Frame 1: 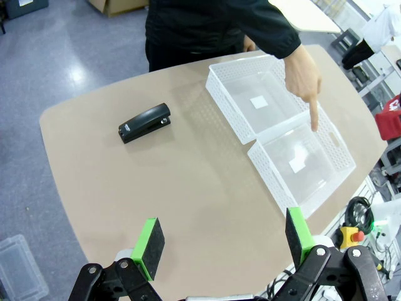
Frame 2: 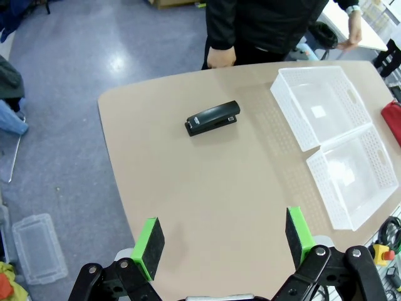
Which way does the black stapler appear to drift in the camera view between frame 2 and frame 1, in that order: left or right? left
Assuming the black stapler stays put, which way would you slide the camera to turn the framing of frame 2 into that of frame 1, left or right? right
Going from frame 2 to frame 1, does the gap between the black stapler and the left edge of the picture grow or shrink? shrink
